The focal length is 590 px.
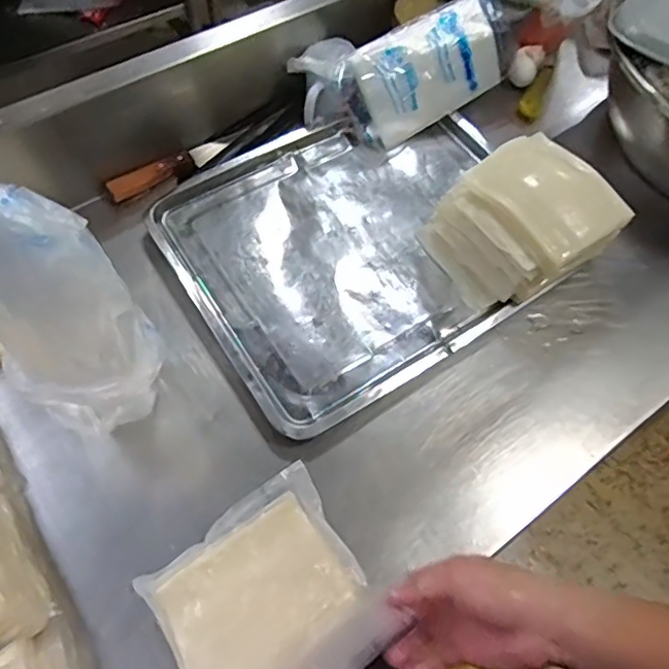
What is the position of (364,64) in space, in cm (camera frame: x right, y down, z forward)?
(4.2, -38.1, 80.9)

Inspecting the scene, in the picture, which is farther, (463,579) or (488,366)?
(488,366)

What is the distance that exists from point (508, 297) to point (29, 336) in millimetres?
536

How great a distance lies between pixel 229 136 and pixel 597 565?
1.331 m

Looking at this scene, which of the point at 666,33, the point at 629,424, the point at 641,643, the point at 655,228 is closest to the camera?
the point at 641,643

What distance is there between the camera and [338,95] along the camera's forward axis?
0.820 m

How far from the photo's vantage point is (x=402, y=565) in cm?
60.5

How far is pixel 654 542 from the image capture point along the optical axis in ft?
4.952

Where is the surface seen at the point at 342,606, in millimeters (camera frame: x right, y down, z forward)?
(7, 251, 564)

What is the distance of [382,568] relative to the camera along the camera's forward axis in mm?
600

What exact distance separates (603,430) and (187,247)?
557 millimetres

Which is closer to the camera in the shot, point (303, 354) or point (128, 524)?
point (128, 524)

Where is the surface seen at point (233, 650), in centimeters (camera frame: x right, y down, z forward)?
(-9.2, 28.5, 55.3)

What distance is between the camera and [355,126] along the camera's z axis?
84.5cm

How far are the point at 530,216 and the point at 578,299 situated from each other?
0.509 feet

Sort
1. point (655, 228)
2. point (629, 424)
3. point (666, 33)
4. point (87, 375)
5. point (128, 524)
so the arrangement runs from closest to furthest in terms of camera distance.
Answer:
point (87, 375), point (128, 524), point (629, 424), point (666, 33), point (655, 228)

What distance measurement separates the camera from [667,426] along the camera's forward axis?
65.21 inches

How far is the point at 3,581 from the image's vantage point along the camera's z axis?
0.525 metres

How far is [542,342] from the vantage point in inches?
29.03

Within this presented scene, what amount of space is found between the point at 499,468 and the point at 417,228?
344 mm

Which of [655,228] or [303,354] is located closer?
[303,354]

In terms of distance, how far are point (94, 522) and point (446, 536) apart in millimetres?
367

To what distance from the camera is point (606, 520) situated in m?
1.529
